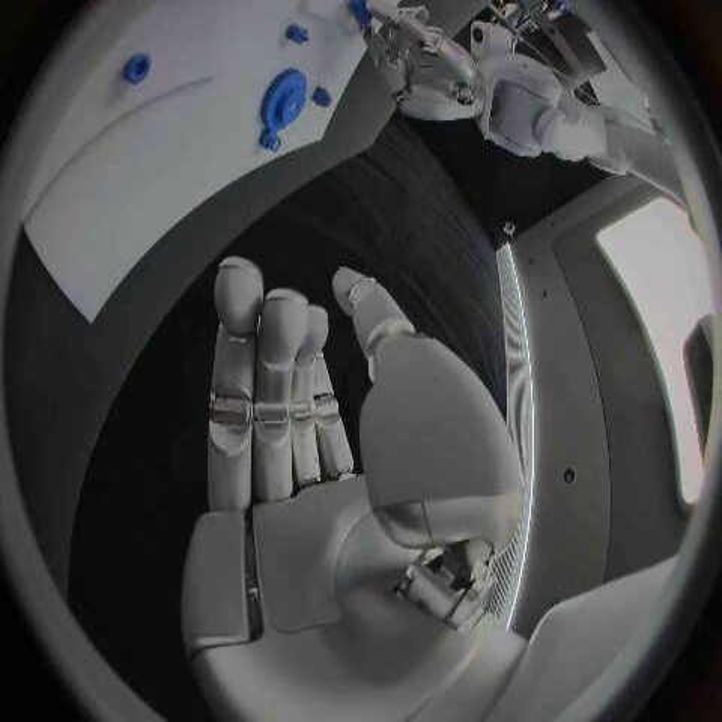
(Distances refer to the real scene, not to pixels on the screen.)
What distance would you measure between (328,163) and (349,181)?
30.70 inches

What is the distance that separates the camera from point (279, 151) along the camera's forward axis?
20.1 cm

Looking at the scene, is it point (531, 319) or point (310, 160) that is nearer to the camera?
point (310, 160)

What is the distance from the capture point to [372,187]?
1.080 m

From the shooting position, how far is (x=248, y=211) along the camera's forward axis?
0.813 ft

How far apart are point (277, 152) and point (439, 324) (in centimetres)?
107.5

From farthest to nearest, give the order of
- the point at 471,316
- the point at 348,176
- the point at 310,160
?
the point at 471,316 > the point at 348,176 > the point at 310,160

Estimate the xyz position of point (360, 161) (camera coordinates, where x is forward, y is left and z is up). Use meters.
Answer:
(1.093, -0.039, 1.053)

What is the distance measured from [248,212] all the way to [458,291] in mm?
1374

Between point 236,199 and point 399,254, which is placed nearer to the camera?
point 236,199

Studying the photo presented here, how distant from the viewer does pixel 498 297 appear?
1.680 m

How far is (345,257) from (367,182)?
0.568m

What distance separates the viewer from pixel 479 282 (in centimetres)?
149.8

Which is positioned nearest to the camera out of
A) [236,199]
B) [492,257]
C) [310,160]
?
[236,199]

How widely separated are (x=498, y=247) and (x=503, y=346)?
125.6 centimetres

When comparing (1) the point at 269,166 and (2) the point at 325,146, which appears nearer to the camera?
(1) the point at 269,166

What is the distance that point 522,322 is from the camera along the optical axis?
145.6 cm

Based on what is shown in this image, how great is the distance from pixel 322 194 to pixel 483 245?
1822mm

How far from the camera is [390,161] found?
1.265 m

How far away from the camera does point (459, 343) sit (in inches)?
45.71

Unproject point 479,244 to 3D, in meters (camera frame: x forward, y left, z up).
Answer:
(1.715, -1.286, 0.952)

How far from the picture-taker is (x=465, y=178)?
179.1cm

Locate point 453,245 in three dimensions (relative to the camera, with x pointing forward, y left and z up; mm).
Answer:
(1395, -789, 725)
